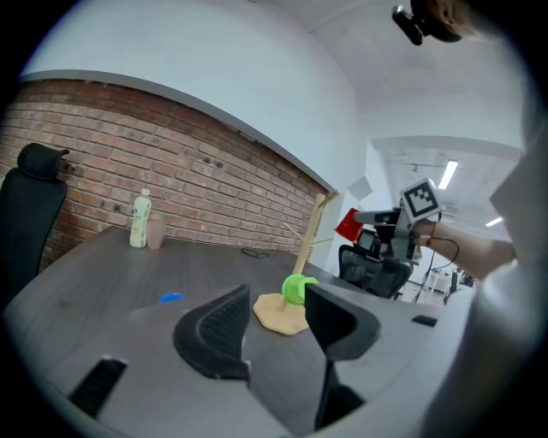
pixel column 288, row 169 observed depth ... 94.2 cm.
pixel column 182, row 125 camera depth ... 49.2 cm.
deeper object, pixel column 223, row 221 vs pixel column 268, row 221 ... Pixel column 268, row 221.
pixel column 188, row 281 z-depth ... 32.0 cm.
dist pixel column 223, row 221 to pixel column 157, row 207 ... 36.1 cm.
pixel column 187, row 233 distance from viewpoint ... 61.6 cm.
